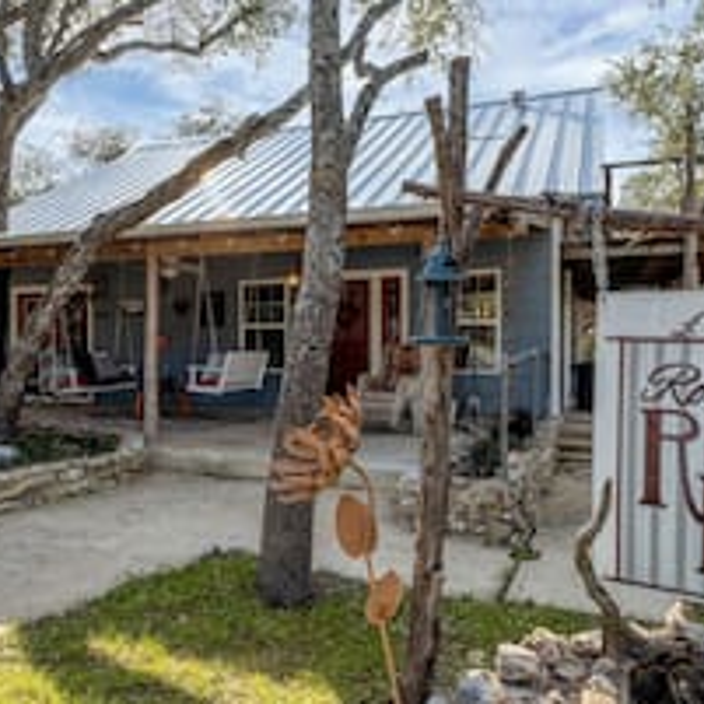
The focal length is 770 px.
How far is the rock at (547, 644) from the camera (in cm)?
273.6
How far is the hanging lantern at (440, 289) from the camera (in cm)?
230.8
